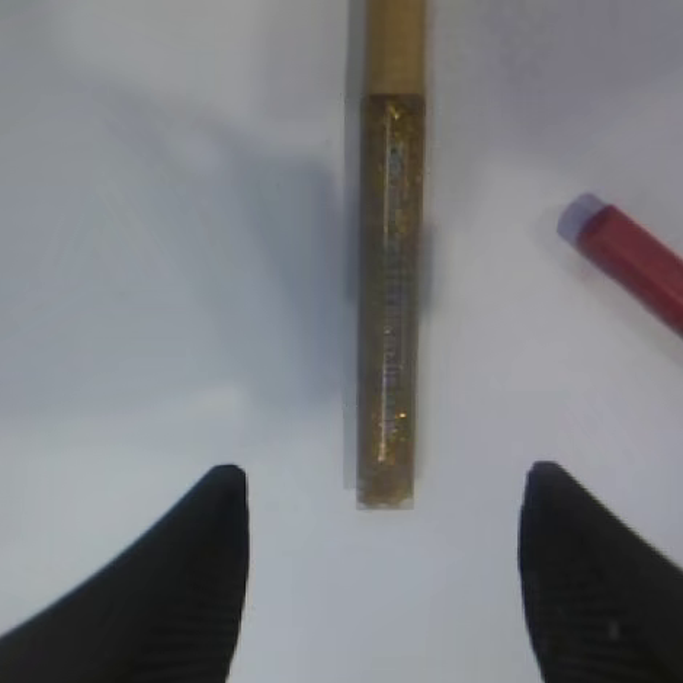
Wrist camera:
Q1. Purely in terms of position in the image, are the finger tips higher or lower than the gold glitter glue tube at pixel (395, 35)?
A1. lower

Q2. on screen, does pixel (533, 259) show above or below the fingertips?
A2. above

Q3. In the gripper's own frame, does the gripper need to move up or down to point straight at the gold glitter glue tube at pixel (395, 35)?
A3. up

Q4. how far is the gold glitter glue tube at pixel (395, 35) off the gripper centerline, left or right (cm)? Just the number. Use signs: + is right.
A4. +0.2

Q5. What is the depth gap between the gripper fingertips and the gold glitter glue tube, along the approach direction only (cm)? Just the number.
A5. 5.4

